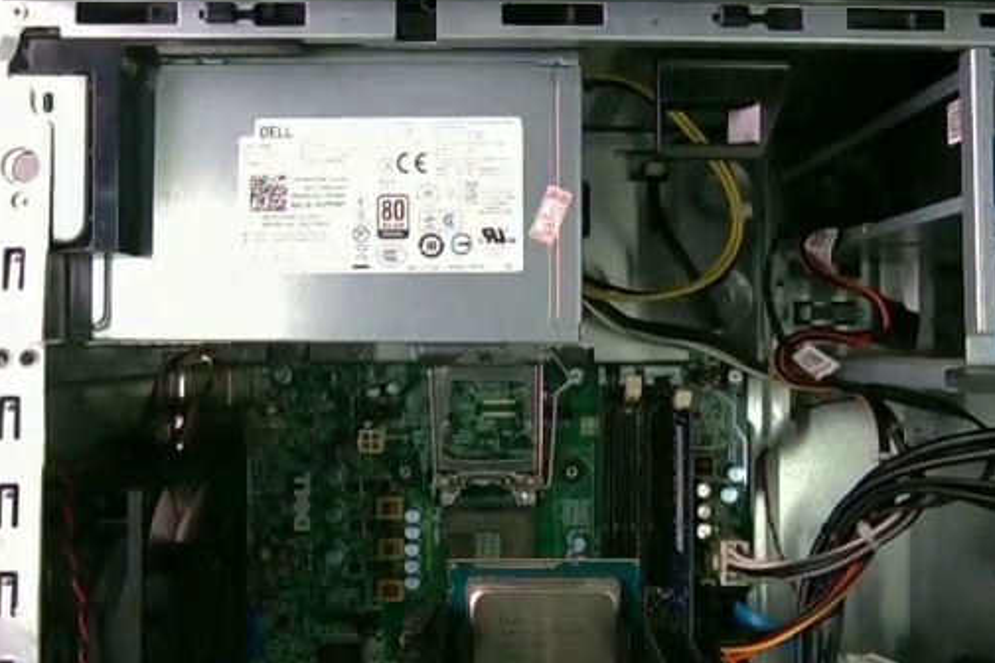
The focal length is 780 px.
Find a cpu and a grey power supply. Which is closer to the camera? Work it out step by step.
Cpu: at (543, 656), depth ≈ 14.9 cm
Grey power supply: at (342, 200), depth ≈ 21.3 cm
Depths: 14.9 < 21.3
Answer: cpu
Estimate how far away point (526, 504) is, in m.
0.351
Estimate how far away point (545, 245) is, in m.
0.214
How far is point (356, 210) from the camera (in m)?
0.213
